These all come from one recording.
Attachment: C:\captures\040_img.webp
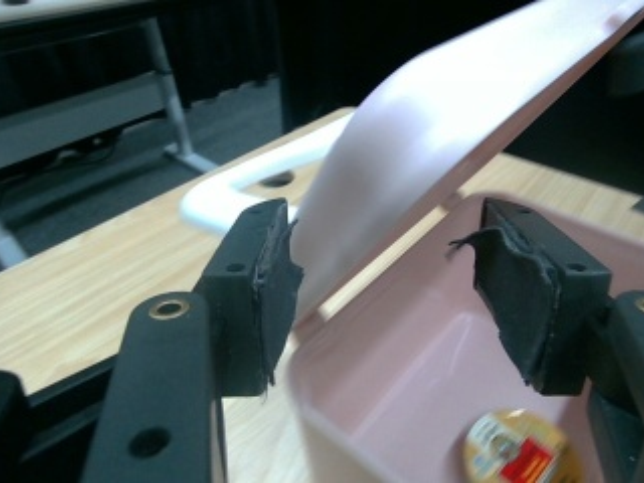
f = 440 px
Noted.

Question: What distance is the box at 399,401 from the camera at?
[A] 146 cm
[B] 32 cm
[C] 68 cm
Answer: [B]

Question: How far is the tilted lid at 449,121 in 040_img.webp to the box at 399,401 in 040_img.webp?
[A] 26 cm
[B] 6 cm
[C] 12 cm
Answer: [A]

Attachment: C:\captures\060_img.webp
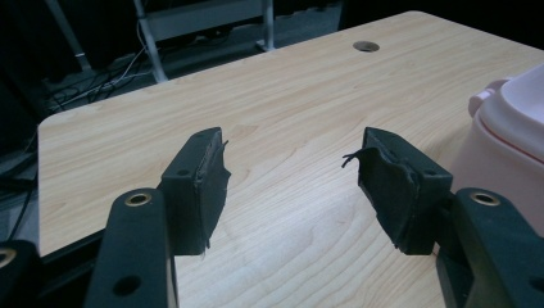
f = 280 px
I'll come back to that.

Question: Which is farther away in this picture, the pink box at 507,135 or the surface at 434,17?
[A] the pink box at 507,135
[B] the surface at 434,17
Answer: [B]

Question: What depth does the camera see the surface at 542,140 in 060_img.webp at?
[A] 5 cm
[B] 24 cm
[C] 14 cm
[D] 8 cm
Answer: [C]

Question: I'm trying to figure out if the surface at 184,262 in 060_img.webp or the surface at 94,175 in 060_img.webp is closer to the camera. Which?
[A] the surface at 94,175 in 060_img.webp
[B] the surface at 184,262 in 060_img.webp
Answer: [B]

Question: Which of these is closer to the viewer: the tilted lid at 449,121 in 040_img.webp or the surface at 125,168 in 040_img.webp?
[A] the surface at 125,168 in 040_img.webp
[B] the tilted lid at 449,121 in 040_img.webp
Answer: [B]

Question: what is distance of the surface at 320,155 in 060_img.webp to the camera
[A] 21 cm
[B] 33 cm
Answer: [B]

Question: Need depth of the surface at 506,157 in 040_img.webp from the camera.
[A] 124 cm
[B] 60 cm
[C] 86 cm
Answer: [B]

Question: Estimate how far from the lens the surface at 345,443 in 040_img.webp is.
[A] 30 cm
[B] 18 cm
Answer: [B]

